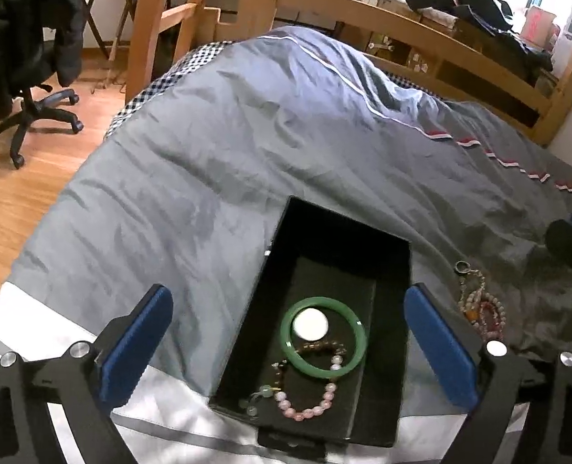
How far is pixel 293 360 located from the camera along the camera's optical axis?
213mm

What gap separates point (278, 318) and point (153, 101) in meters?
0.275

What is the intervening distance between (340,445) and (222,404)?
10.2 cm

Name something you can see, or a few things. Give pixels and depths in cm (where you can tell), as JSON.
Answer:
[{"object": "grey duvet", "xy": [317, 139], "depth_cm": 35.0}, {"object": "pink bead bracelet", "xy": [305, 404]}, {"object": "green bangle", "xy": [323, 337]}, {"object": "black jacket", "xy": [16, 30]}, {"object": "black jewelry box", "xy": [394, 273], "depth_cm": 25.2}]

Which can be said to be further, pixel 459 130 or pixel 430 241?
pixel 459 130

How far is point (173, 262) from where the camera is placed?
0.228m

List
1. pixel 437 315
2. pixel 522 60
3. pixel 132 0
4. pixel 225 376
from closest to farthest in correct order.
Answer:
pixel 437 315 → pixel 225 376 → pixel 522 60 → pixel 132 0

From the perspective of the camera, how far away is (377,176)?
37.1 centimetres

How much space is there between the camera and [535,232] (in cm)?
37.2

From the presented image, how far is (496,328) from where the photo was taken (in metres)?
0.274

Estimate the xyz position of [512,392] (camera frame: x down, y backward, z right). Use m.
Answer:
(0.041, -0.048, 0.054)

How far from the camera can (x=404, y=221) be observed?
332 millimetres

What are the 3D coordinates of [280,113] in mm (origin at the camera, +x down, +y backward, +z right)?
(-142, -334, -6)

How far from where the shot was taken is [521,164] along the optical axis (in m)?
0.502

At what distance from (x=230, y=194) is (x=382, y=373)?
215 mm

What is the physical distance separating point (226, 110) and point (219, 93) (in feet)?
0.088

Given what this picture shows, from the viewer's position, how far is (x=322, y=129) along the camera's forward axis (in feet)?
1.224

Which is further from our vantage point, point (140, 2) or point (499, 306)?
point (140, 2)
